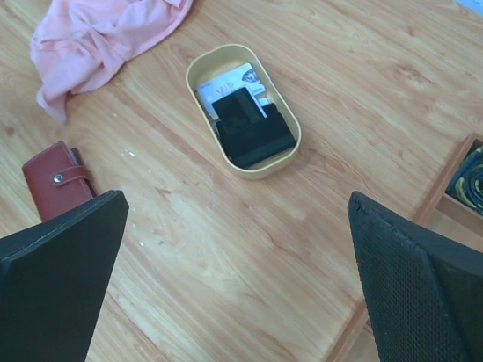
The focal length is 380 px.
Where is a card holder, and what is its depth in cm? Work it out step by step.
Position in the image: (55, 172)
Edges: (31, 192), (83, 166)
Size in the image = √((83 − 31)² + (192 − 166)²) = 58 px
Physical size ≈ 7.5 cm
Depth = focal length × physical size ÷ size in the image = 380 × 7.5 ÷ 58 = 49.1 cm
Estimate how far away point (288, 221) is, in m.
0.473
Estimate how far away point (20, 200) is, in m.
0.517
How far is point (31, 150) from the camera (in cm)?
54.4
